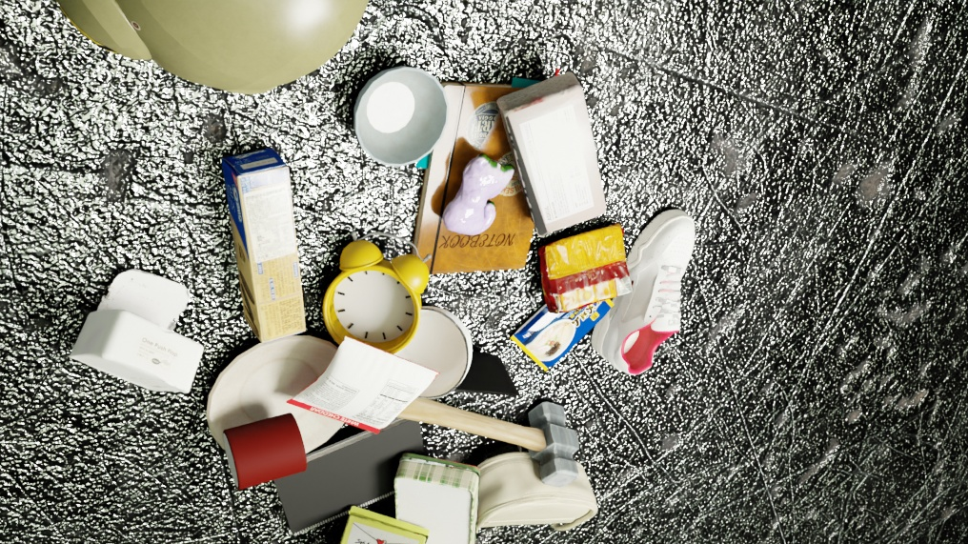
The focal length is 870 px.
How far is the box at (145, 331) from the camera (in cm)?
92.7
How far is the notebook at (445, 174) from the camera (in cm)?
103.4
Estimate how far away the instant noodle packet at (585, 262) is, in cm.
115.5
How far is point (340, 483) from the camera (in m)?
1.19
